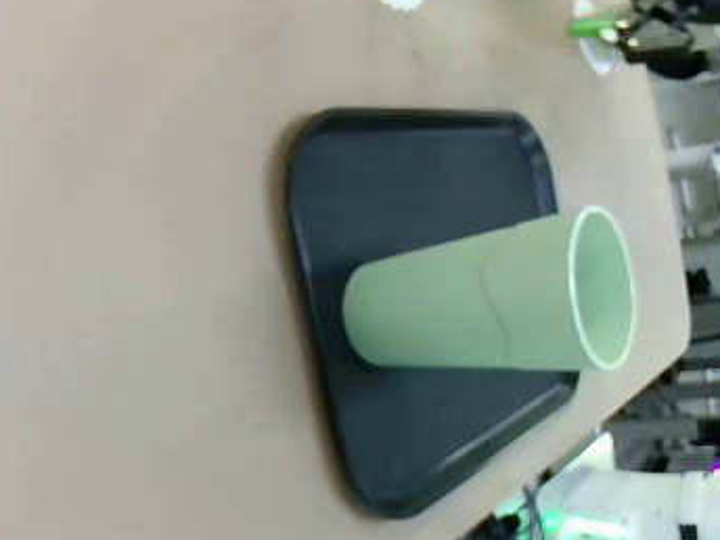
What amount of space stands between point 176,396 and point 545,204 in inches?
16.63

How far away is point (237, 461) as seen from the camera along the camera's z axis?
0.390 metres

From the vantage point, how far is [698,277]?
2.476 meters

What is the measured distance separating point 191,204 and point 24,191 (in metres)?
0.095

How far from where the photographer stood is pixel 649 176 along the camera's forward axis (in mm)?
945

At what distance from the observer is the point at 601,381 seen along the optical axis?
0.742 m

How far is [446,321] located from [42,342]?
0.683 feet

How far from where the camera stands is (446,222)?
0.563m

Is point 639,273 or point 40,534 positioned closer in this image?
point 40,534

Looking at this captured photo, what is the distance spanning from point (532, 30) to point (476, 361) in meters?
0.444

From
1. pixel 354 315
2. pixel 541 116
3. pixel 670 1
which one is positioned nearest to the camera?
pixel 354 315

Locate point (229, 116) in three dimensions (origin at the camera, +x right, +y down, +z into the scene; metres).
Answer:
(-0.073, -0.087, 0.418)

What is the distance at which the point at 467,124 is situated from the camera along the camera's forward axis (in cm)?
59.5

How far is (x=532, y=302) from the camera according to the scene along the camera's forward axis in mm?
368

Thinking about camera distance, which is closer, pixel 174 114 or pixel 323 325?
pixel 174 114

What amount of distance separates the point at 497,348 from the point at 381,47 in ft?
0.825

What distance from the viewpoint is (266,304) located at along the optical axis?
0.422m

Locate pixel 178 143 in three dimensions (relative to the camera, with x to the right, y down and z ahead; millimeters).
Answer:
(-94, -67, 389)

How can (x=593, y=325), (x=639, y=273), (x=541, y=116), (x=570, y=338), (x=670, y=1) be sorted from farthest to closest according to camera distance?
(x=639, y=273)
(x=541, y=116)
(x=670, y=1)
(x=593, y=325)
(x=570, y=338)

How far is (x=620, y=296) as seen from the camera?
16.44 inches

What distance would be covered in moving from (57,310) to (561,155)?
549 mm

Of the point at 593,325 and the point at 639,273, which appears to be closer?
the point at 593,325

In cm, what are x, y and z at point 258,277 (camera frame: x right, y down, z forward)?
(-5.6, 0.4, 42.0)
